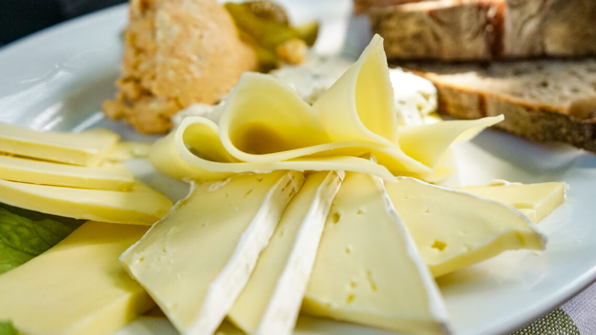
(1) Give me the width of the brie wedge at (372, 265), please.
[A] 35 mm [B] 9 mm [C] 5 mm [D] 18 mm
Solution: A
